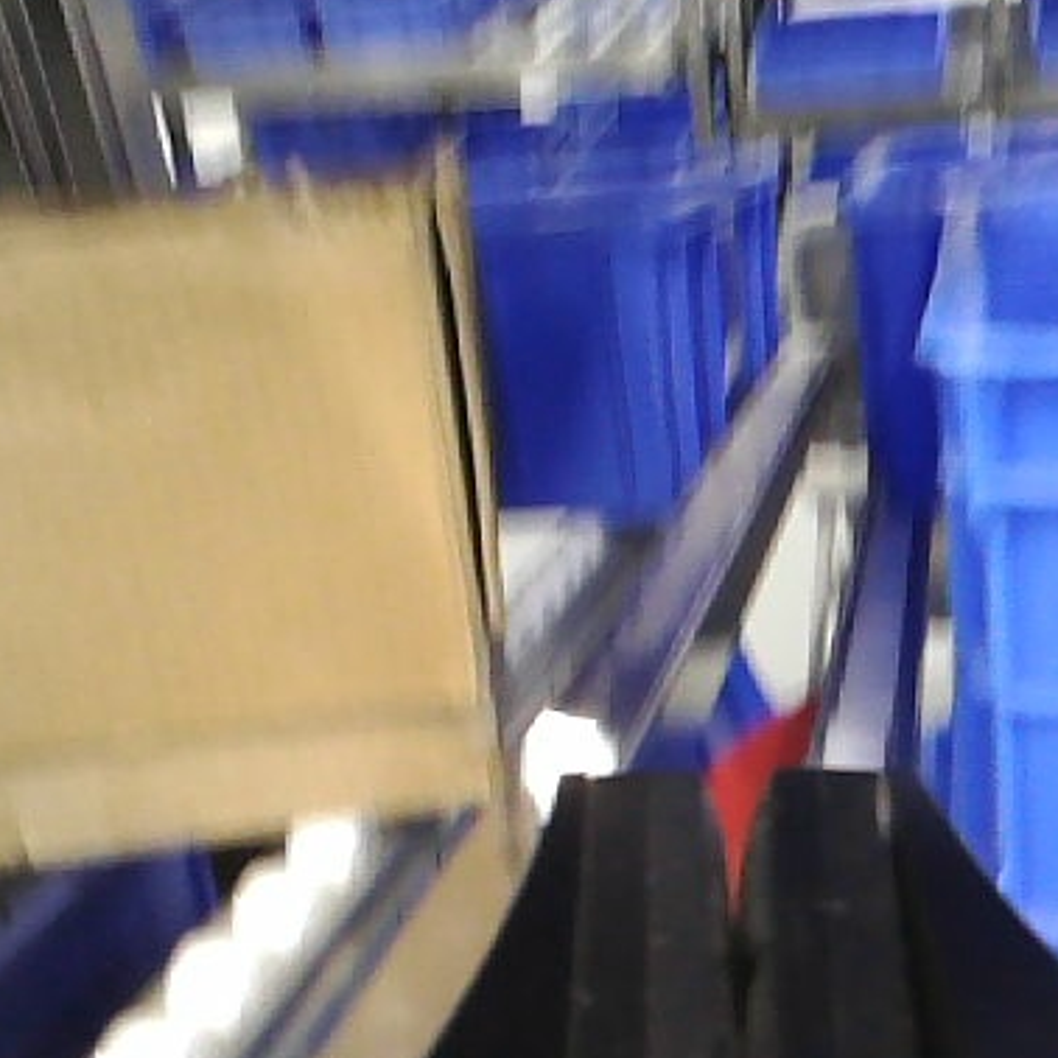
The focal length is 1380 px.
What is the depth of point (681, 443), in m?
0.756
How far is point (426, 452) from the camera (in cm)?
41.2
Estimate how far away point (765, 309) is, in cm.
105.7
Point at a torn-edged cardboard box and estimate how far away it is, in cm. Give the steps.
Location: (169, 524)
Edges: (113, 210), (186, 838)
Span in the image = √((186 − 113)² + (838 − 210)²) = 632 px
Actual span ≈ 20.0 cm
Depth = focal length × actual span ÷ span in the image = 1380 × 20.0 ÷ 632 = 43.7 cm
